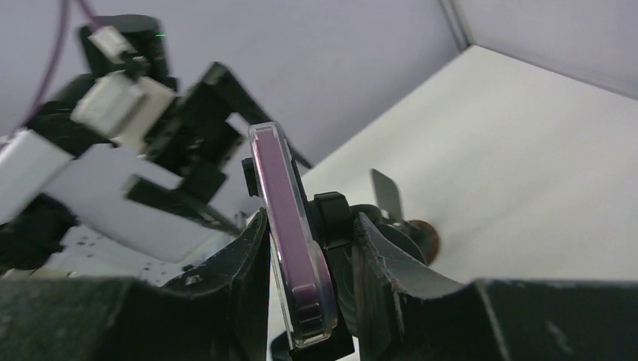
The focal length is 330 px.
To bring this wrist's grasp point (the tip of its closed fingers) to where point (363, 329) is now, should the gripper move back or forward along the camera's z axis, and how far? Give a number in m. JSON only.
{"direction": "back", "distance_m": 0.048}

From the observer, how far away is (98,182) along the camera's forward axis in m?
0.77

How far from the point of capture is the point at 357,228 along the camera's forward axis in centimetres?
11.9

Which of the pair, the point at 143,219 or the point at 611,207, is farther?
the point at 143,219

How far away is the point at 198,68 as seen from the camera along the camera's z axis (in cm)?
68.4

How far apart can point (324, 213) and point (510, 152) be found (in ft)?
1.63

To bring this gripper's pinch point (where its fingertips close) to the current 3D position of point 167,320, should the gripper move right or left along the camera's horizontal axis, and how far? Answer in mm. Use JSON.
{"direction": "left", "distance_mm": 19}

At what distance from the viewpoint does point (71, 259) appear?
1.637 ft

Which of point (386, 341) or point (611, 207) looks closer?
point (386, 341)

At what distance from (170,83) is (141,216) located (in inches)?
25.24

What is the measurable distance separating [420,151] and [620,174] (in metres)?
0.30

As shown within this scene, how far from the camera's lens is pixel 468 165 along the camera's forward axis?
0.55m

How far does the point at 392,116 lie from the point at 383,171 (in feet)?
0.55

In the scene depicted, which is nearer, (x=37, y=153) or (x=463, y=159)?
(x=37, y=153)

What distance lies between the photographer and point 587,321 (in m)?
0.03

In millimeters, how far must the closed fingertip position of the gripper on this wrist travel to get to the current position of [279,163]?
43

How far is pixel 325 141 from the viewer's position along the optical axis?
854mm

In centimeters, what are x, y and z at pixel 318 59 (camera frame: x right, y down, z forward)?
(0.3, -27.5, 73.3)

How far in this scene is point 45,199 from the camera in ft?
1.58

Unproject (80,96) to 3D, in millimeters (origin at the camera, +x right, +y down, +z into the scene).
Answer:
(-234, -84, 317)

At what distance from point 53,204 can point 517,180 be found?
0.70m

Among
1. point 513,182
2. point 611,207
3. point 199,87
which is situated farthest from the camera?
point 513,182

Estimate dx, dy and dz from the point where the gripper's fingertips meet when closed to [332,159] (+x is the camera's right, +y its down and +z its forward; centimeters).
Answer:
(4.0, -7.0, 64.7)

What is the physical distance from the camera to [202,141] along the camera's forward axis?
310 mm

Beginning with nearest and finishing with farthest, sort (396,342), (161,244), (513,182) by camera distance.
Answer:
(396,342), (513,182), (161,244)

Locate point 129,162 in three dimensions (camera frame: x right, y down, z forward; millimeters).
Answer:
(-444, -45, 765)

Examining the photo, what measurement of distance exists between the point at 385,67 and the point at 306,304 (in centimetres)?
77.1
